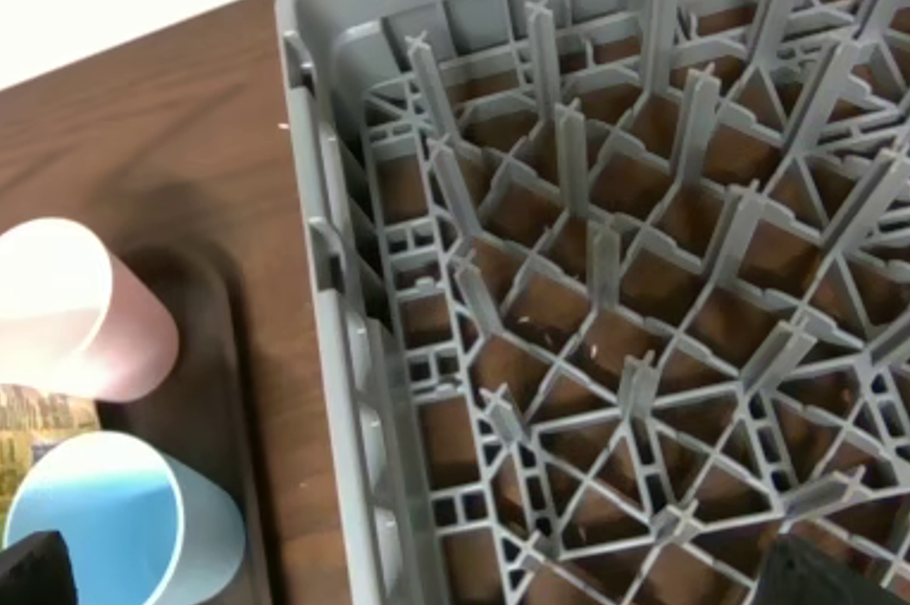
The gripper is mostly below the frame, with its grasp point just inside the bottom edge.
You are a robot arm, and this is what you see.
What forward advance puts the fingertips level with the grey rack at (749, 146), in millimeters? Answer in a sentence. To be level with the grey rack, the gripper must still advance 298 millimetres.
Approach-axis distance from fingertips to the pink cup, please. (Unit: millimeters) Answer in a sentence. Depth-wise, along the approach, the pink cup lies in front of the fingers by 272 millimetres.
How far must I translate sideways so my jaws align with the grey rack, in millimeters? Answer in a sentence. For the fingers to line up with the grey rack, the hand should shift 152 millimetres right.
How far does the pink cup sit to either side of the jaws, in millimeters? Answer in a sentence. The left/right displacement of the pink cup relative to the tool tip is 180 millimetres left.
